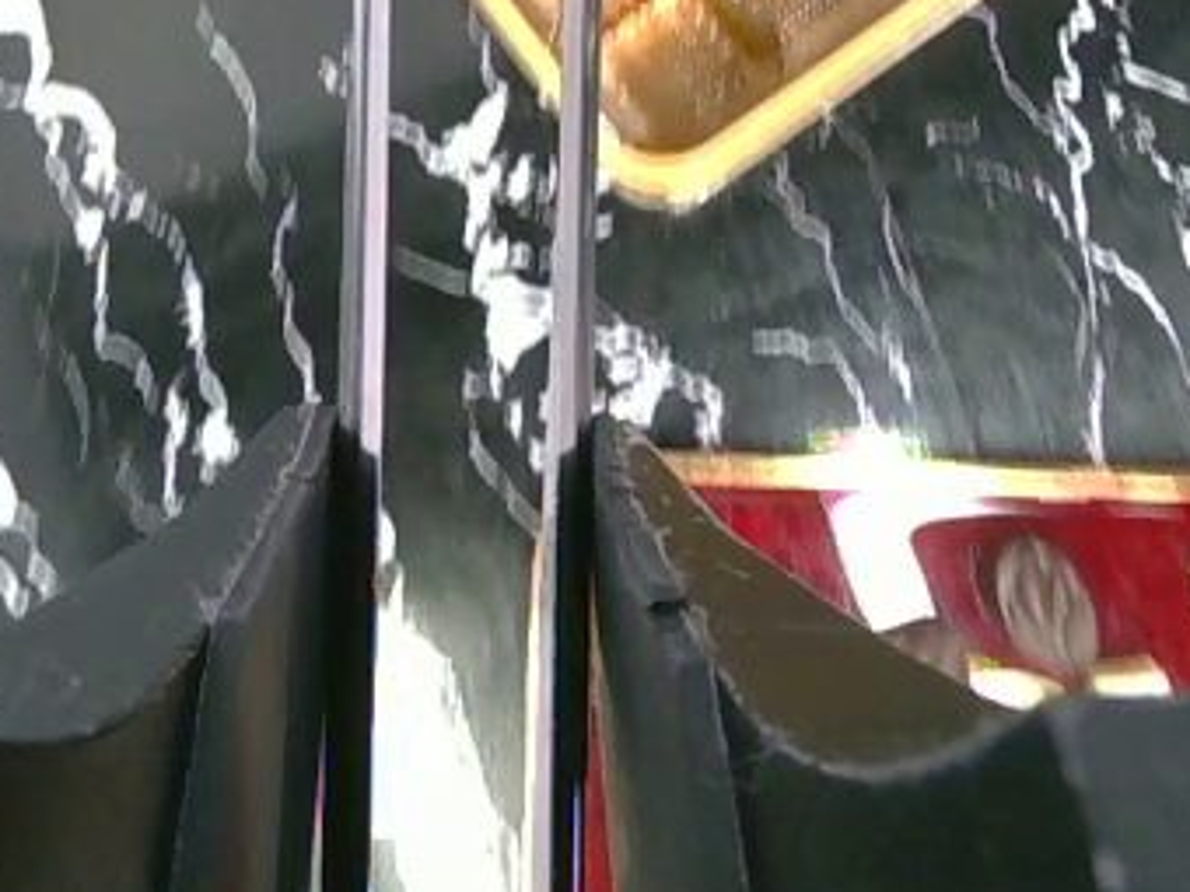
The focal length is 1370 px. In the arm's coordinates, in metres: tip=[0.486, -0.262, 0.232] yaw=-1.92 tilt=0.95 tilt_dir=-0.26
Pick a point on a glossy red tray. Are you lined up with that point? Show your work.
Glossy red tray: pixel (894, 536)
Going straight down, the gripper lands at: (570, 416)
Gap right in the picture ~ 0.083 m
Gap up in the picture ~ -0.028 m
Picture right, in the arm's axes = (cos(yaw), sin(yaw)) = (cos(-1.92), sin(-1.92)) = (-0.342, -0.940)
Picture up, in the arm's axes = (-sin(yaw), cos(yaw)) = (0.940, -0.342)
Move = gap right * picture right + gap up * picture up = 0.083 * (-0.342, -0.940) + (-0.028) * (0.940, -0.342) = (-0.055, -0.068) m
Target = tip + move = (0.486, -0.262) + (-0.055, -0.068) = (0.431, -0.330) m
Length of the move = sqrt((-0.055)**2 + (-0.068)**2) = 0.087 m
Lined up (within 0.02 m)? 0.087 >= 0.02, so no
